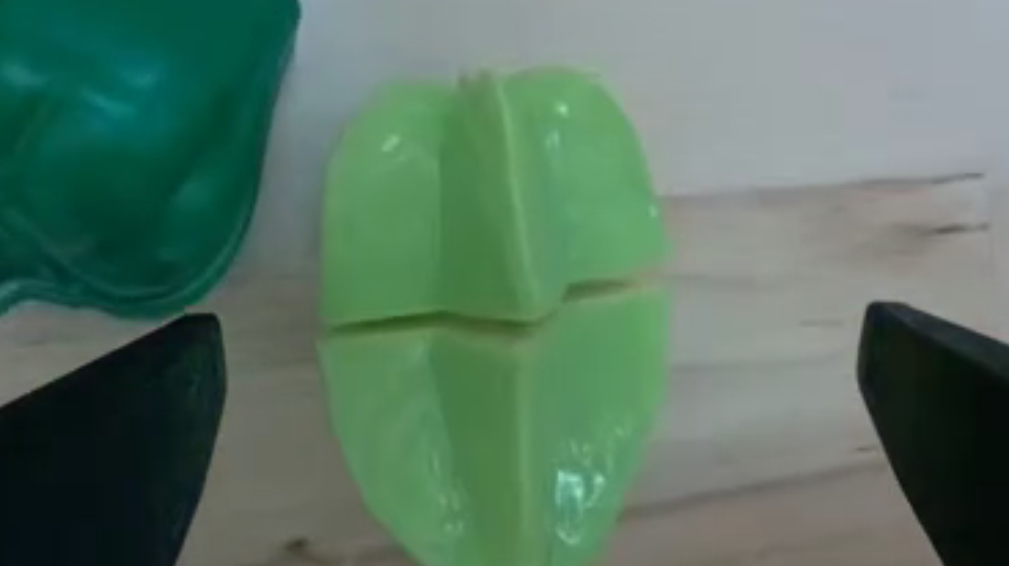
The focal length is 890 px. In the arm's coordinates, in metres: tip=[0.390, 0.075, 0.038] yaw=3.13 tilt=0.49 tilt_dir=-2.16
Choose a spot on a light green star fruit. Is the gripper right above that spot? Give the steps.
Light green star fruit: pixel (499, 328)
Where the gripper would land: (522, 343)
Offset right in the picture ≈ -0.002 m
Offset up in the picture ≈ 0.002 m
Picture right, in the arm's axes = (cos(yaw), sin(yaw)) = (cos(3.13), sin(3.13)) = (-1.000, 0.012)
Picture up, in the arm's axes = (-sin(yaw), cos(yaw)) = (-0.012, -1.000)
Move = offset right × picture right + offset up × picture up = -0.002 × (-1.000, 0.012) + 0.002 × (-0.012, -1.000) = (0.002, -0.002) m
Target = tip + move = (0.390, 0.075) + (0.002, -0.002) = (0.392, 0.073) m
Length of the move = √(0.002² + (-0.002)²) = 0.003 m
Lined up (within 0.02 m)? 0.003 < 0.02, so yes
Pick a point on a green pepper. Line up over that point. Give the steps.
Green pepper: pixel (86, 103)
Where the gripper would land: (522, 343)
Offset right in the picture ≈ -0.052 m
Offset up in the picture ≈ 0.028 m
Picture right, in the arm's axes = (cos(yaw), sin(yaw)) = (cos(3.13), sin(3.13)) = (-1.000, 0.012)
Picture up, in the arm's axes = (-sin(yaw), cos(yaw)) = (-0.012, -1.000)
Move = offset right × picture right + offset up × picture up = -0.052 × (-1.000, 0.012) + 0.028 × (-0.012, -1.000) = (0.052, -0.029) m
Target = tip + move = (0.390, 0.075) + (0.052, -0.029) = (0.442, 0.046) m
Length of the move = √(0.052² + (-0.029)²) = 0.060 m
Lined up already (within 0.02 m)? 0.060 ≥ 0.02, so no
